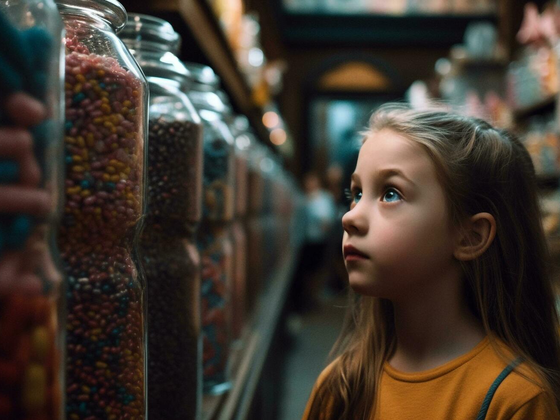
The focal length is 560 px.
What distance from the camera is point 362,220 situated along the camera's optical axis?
2.14ft

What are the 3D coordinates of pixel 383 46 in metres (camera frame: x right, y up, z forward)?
(1.21, 1.93, 6.59)

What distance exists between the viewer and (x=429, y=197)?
2.18 ft

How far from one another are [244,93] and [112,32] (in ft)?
6.02

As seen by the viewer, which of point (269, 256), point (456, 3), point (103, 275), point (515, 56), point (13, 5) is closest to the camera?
point (13, 5)

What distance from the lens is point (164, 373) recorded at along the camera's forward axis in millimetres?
668

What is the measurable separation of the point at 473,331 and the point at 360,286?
0.55ft

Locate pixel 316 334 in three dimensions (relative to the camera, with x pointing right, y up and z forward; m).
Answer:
(0.28, -0.93, 4.20)

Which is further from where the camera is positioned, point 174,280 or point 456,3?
point 456,3

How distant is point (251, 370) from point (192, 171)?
55 centimetres

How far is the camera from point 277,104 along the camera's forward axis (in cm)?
618

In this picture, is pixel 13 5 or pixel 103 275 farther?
pixel 103 275

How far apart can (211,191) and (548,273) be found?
537 millimetres

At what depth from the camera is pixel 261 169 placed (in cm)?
177

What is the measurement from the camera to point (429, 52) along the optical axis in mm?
6585

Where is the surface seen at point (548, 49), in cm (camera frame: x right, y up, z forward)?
(129, 77, 269)

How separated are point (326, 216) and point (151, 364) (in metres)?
5.19

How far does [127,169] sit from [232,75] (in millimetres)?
1474

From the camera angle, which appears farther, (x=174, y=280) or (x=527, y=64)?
(x=527, y=64)

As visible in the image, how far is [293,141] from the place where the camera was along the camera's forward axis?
6871 millimetres

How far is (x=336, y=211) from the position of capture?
5.92 m

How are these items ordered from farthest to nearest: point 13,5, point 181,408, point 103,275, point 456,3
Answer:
point 456,3
point 181,408
point 103,275
point 13,5

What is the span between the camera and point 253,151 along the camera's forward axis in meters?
1.70
